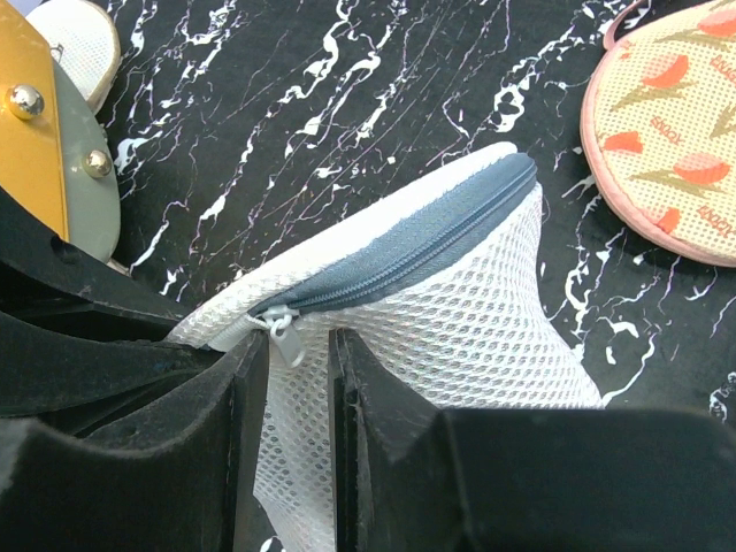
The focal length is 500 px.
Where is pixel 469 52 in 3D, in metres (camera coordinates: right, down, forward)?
(0.083, -0.185, 0.421)

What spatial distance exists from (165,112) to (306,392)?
1.337ft

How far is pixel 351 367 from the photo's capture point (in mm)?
108

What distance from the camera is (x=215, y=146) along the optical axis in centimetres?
44.3

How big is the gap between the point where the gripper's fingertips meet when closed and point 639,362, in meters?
0.261

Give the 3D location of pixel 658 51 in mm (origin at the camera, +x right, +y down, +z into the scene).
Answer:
(185, -144, 336)

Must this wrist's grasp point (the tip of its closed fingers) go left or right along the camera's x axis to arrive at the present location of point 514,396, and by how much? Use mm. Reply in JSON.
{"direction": "right", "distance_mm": 69}

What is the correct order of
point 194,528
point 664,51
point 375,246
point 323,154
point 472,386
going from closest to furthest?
point 194,528 < point 375,246 < point 472,386 < point 664,51 < point 323,154

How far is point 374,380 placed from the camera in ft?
0.325

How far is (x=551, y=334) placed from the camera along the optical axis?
0.589ft

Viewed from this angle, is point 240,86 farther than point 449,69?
Yes

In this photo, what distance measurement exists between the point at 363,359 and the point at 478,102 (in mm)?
342

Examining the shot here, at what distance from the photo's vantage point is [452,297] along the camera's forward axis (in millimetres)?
145

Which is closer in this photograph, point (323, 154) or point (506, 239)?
point (506, 239)

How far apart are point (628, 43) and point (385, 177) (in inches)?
7.26

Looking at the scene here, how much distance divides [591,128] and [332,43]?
9.53 inches

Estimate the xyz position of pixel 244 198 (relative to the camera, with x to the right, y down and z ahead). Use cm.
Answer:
(-10.6, -6.6, 41.9)

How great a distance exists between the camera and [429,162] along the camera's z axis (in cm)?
39.6

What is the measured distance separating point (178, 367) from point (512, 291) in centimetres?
10.4

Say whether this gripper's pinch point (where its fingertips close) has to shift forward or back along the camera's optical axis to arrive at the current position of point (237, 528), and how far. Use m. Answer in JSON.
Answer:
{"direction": "back", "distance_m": 0.053}

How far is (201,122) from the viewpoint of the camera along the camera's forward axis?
0.456 m

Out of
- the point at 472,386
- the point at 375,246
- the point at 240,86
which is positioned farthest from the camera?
the point at 240,86

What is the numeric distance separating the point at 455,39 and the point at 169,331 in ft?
1.241

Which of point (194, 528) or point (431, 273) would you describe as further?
point (431, 273)

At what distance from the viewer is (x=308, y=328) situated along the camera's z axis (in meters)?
0.144

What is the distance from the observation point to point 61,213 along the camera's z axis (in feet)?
1.063

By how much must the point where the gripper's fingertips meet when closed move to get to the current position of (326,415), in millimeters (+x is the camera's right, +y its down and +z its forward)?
(8, 27, 13)
